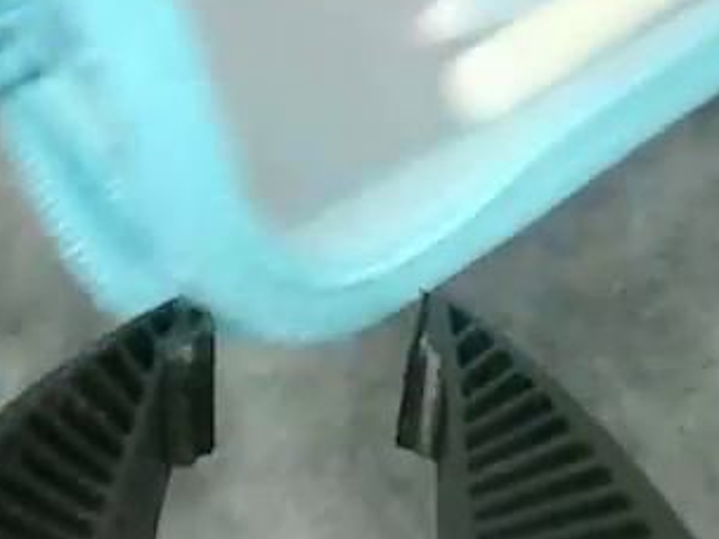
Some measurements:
What depth would a depth sensor at the camera report for the spot at (x=632, y=213)? Measure in inches.
About 8.1 inches.
Compute the depth of the spot at (x=585, y=511) in camera coordinates. Measure in inches.
About 4.0 inches.
What is the depth value of the spot at (x=445, y=367)? Measure in inches.
About 4.8 inches.
Tell which is farther away: the spot at (x=609, y=334) or the spot at (x=8, y=183).
The spot at (x=609, y=334).
